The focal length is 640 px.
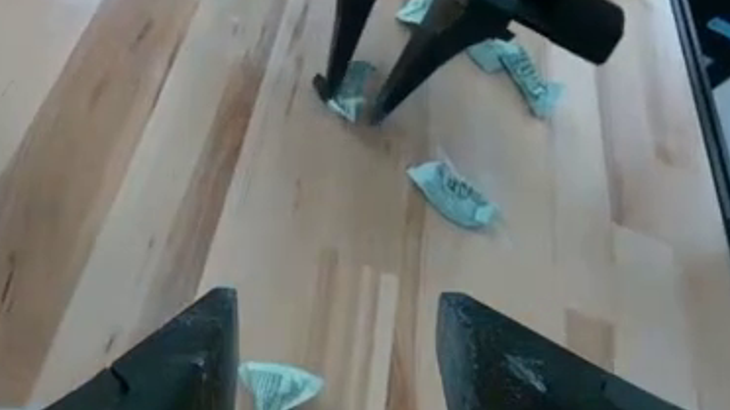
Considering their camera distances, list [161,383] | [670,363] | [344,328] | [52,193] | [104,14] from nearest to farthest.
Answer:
[161,383], [52,193], [344,328], [104,14], [670,363]

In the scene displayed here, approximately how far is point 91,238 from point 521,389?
0.206 metres

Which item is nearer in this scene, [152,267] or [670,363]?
[152,267]

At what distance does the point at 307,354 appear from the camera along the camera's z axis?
259 millimetres

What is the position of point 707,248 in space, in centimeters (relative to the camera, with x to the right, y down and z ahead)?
(21.2, 2.7, 42.3)

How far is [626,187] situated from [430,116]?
14.1 cm

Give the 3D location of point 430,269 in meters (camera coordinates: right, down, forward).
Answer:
(0.030, 0.031, 0.310)

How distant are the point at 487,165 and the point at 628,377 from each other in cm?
13.1

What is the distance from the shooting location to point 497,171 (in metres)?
0.369

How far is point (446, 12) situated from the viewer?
0.313 metres

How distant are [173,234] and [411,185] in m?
0.129

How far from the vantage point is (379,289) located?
11.46 inches

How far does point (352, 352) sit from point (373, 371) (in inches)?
0.48

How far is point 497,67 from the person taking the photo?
0.418m

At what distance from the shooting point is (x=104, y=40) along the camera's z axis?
291mm

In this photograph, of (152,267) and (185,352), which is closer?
(185,352)

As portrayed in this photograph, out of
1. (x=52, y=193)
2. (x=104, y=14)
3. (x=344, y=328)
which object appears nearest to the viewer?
(x=52, y=193)

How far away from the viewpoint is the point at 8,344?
207 millimetres

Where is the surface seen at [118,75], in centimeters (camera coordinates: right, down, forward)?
(-11.5, -6.0, 28.5)

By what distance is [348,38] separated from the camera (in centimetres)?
31.8

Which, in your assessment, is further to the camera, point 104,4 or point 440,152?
point 440,152

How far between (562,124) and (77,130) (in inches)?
11.60

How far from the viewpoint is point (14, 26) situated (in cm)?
27.3
